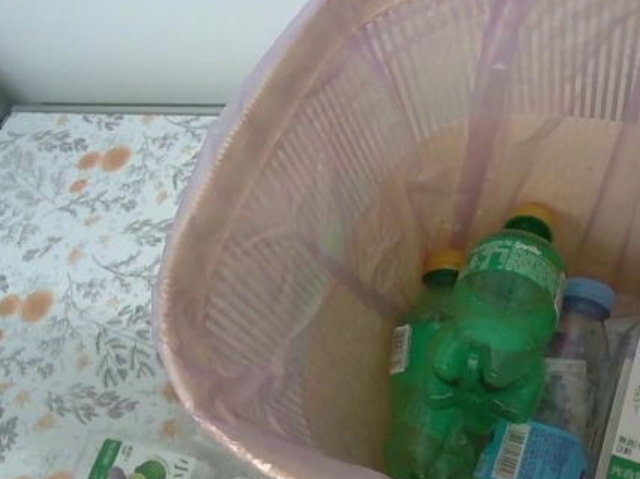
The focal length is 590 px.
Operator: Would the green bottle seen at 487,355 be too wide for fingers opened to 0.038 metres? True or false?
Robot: True.
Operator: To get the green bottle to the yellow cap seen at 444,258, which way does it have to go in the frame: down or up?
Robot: up
